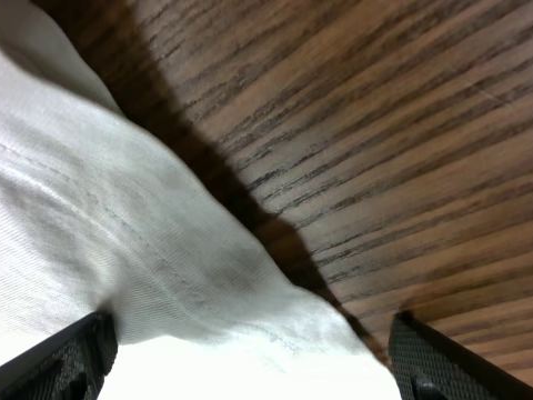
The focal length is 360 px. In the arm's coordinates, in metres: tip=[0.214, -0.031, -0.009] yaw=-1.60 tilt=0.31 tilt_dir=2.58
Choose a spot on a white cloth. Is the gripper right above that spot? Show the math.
White cloth: pixel (64, 223)
Spot straight below the gripper: (252, 331)
Offset right in the image ~ -0.040 m
Offset up in the image ~ 0.034 m
Image right, in the arm's axes = (cos(yaw), sin(yaw)) = (cos(-1.60), sin(-1.60)) = (-0.029, -1.000)
Image up, in the arm's axes = (-sin(yaw), cos(yaw)) = (1.000, -0.029)
Move = offset right * image right + offset up * image up = -0.040 * (-0.029, -1.000) + 0.034 * (1.000, -0.029) = (0.035, 0.039) m
New position = tip + move = (0.214, -0.031) + (0.035, 0.039) = (0.249, 0.008) m
Distance to move = sqrt(0.035**2 + 0.039**2) = 0.052 m
Lined up (within 0.02 m)? 0.052 >= 0.02, so no
